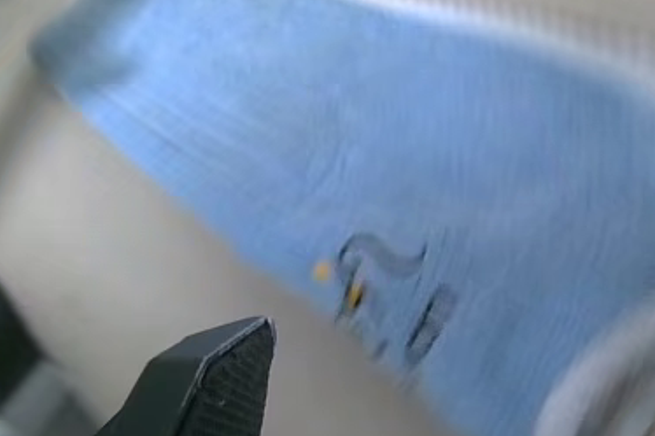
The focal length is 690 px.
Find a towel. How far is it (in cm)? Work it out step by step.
Location: (436, 191)
Edges: (296, 294), (533, 14)
Size in pixels = sqrt((533 - 296)^2 + (294 - 14)^2) = 367 px
Physical size: about 11.7 cm
Depth = focal length * physical size / size in pixels = 690 * 11.7 / 367 = 22.0 cm
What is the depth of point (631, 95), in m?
0.182
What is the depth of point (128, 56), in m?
0.372
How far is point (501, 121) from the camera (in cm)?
20.2
